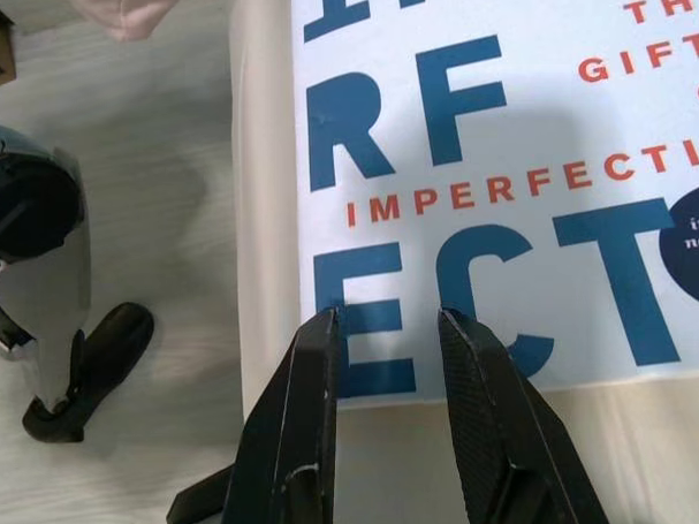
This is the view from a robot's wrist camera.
Input: Of the spot at pixel (370, 122) and the spot at pixel (605, 229), which lies nearer to the camera?
Output: the spot at pixel (605, 229)
Input: Give me the range from the camera to the spot at pixel (13, 211). (Unit: m)
Output: Its depth is about 0.33 m.
Input: Next: the spot at pixel (40, 98) or the spot at pixel (453, 387), which is closer to the camera?
Output: It looks like the spot at pixel (453, 387) is nearer.
Input: How far from the camera would you say the spot at pixel (272, 300) is? (Unit: m)
Output: About 0.13 m.
Input: Give the depth of the spot at pixel (404, 376) relative to the camera. (Unit: m)
Output: 0.11 m or so.
Input: So how far is the spot at pixel (404, 376) from the spot at pixel (453, 387)? (Unit: m)
Output: Approximately 0.02 m.
Input: If you measured straight from the spot at pixel (605, 229) to the spot at pixel (13, 211) with a ruler, what would you get? (Unit: m)
Output: Roughly 0.37 m.
Input: What is the Euclidean distance between the spot at pixel (272, 300) and the spot at pixel (40, 98)? (Unit: m)
Output: They're about 0.84 m apart.
